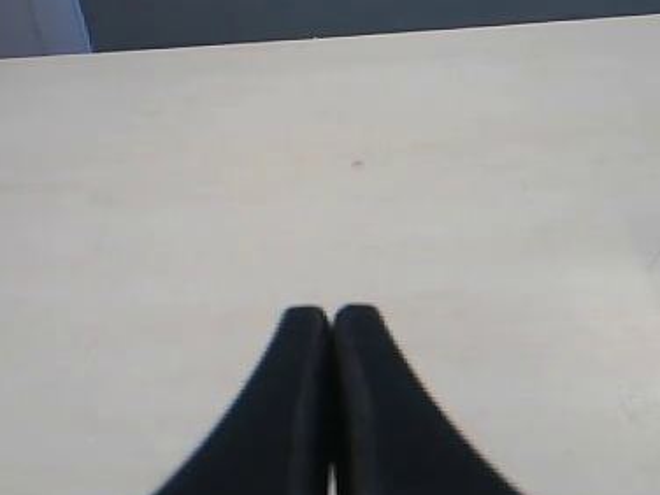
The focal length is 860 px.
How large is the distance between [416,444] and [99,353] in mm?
366

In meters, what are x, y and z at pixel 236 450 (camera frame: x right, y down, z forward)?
(-0.009, 0.018, 0.082)

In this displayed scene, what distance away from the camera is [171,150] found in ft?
1.911

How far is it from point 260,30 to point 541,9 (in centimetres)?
33.2

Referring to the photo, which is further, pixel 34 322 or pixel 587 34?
pixel 587 34

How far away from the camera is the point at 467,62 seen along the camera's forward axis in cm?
65.2

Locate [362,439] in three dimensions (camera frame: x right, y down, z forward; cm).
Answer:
(0.3, 1.8, 8.7)

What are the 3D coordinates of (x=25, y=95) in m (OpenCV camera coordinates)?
(-0.240, -0.120, 0.672)

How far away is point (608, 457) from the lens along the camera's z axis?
356mm

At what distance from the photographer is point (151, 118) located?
0.622m

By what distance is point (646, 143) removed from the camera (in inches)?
21.40

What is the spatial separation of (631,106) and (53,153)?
39.6cm

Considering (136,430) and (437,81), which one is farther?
(437,81)

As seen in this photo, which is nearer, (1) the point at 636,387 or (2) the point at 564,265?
(1) the point at 636,387

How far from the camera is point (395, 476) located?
0.257 feet

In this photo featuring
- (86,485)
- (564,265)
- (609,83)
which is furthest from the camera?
(609,83)

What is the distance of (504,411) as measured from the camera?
377mm

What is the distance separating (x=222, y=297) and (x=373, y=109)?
0.214 metres

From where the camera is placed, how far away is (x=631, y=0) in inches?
38.66

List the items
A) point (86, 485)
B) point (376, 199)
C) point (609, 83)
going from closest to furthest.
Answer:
point (86, 485), point (376, 199), point (609, 83)

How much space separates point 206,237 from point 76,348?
10.0 cm

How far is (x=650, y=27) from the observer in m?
0.680

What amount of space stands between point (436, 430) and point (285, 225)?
417mm
